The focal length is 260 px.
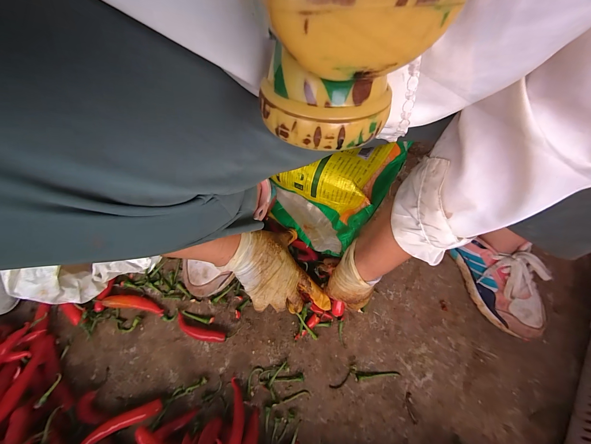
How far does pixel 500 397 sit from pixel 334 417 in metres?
0.255

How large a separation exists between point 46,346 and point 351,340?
18.36 inches

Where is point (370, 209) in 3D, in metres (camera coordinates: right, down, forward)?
(0.112, -0.019, 0.388)

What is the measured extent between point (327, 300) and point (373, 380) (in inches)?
5.42

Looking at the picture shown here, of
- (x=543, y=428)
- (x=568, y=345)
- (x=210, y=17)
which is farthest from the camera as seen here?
(x=568, y=345)

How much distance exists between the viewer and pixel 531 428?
0.380 metres

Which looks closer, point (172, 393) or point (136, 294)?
point (172, 393)

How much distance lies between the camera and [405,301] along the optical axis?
452mm

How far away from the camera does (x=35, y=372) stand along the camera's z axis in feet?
1.215

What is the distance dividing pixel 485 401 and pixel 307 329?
28.5cm

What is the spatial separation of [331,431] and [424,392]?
0.152 meters

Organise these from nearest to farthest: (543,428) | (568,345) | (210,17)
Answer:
(210,17)
(543,428)
(568,345)

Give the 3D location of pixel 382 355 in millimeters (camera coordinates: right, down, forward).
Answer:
(139, 212, 419)

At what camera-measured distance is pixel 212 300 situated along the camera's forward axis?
0.442 metres

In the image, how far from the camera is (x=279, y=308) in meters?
0.401

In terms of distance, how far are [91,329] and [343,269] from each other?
16.42 inches

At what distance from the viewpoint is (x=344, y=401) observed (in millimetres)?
395

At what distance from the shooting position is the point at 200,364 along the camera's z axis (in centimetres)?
41.3

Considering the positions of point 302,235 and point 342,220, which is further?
point 302,235

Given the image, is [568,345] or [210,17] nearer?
[210,17]

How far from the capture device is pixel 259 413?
0.386 m

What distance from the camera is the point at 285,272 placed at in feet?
1.309

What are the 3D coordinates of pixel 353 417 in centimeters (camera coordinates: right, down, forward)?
(8.5, 28.7, 38.7)
